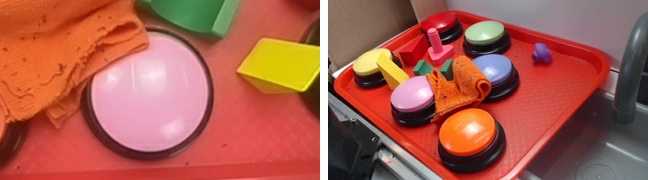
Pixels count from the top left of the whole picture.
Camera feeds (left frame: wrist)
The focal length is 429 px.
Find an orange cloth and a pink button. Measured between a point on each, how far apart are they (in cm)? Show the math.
Orange cloth: at (51, 27), depth ≈ 26.2 cm
Pink button: at (150, 91), depth ≈ 25.8 cm
Offset in the image plane ≈ 7.2 cm
Depth offset = 26.2 - 25.8 = 0.4 cm
Straight-line distance = √(offset in the image plane² + depth offset²) = √(7.2² + 0.4²) = 7.2 cm
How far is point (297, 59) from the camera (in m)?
0.250
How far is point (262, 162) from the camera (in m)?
0.292
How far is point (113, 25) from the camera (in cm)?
25.1
